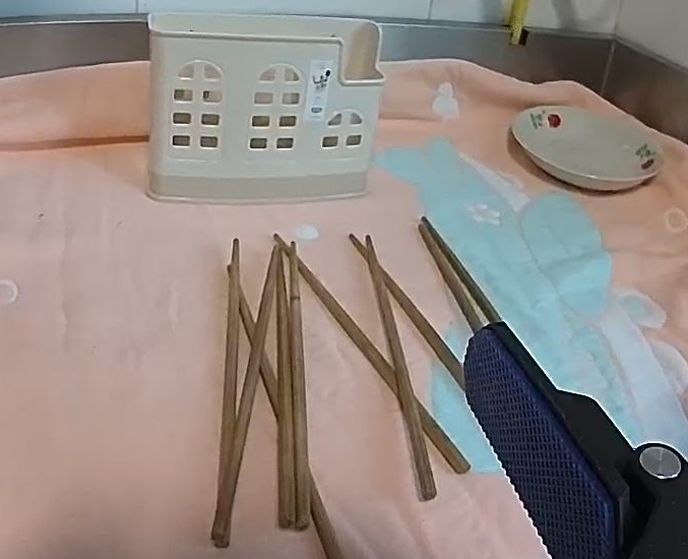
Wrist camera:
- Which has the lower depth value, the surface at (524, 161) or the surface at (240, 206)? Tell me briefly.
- The surface at (240, 206) is closer to the camera.
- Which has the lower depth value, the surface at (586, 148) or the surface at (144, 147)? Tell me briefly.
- The surface at (144, 147) is closer to the camera.
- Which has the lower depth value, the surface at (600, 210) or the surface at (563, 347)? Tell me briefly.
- The surface at (563, 347) is closer to the camera.
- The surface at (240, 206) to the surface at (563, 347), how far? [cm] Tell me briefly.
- It comes to 27.5 cm.
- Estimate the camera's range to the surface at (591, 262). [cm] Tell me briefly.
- The camera is 50.8 cm from the surface at (591, 262).
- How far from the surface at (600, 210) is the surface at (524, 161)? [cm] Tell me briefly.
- About 11.4 cm, straight-line.
